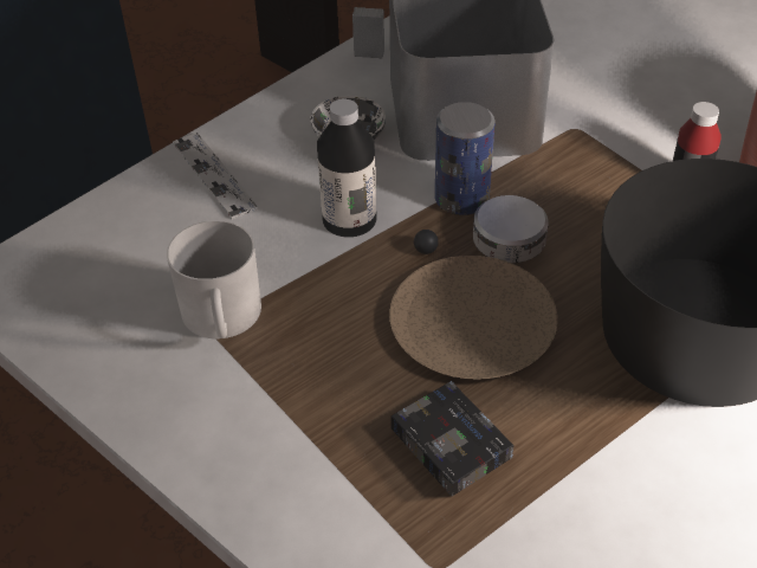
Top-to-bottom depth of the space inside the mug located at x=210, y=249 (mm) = 87
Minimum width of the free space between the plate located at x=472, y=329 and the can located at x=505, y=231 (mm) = 5
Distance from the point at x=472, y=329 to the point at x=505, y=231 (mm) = 130
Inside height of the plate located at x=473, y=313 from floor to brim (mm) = 10
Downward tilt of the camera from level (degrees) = 46
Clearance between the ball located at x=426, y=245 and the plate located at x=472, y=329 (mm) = 17
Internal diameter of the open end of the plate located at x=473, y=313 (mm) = 176
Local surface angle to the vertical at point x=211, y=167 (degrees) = 90
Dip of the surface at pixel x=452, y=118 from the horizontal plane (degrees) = 0
